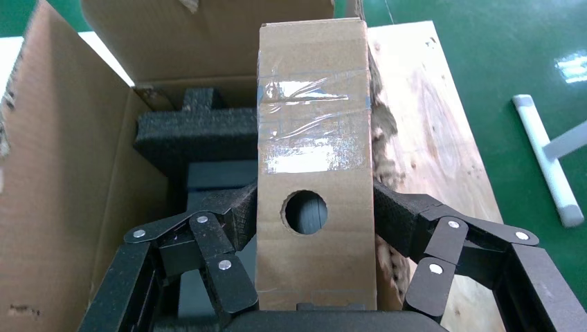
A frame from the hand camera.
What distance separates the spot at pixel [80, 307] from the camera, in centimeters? 31.9cm
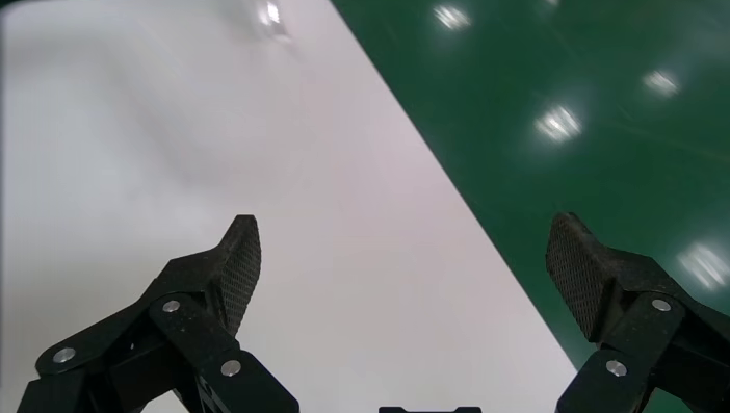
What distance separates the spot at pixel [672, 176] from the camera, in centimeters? 156.2cm
